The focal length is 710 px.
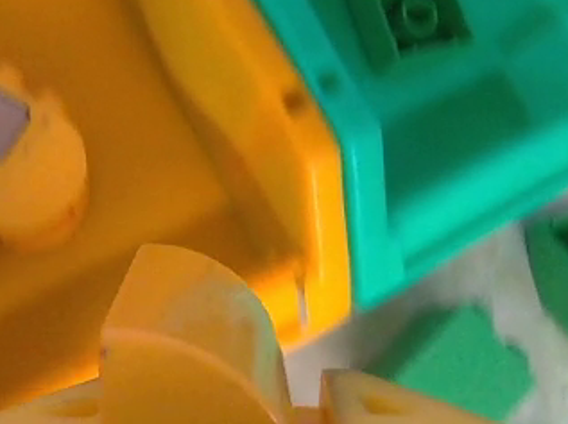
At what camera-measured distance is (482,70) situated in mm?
276

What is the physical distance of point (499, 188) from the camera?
22.5cm

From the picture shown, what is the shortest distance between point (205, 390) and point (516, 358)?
7.00 inches

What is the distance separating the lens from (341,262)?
19.8cm

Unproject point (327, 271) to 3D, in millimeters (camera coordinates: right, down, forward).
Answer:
(11, 16, 197)

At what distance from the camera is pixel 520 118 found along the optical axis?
0.905 feet

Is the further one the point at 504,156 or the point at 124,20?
the point at 124,20

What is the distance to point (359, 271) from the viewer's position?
20.3cm

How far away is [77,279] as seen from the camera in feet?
0.738

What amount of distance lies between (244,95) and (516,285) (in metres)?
0.136

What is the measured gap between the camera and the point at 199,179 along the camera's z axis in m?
0.240

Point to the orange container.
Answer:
(183, 38)

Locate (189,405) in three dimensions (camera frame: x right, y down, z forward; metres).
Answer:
(-0.009, 0.018, 0.067)

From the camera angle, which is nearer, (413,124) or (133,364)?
(133,364)

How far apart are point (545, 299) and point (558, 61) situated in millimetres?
84

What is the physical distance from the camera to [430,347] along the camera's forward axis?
0.219 m

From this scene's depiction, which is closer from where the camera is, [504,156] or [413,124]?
[504,156]

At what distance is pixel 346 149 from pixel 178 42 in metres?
0.067

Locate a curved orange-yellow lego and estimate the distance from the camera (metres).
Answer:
(183, 378), 0.066 metres
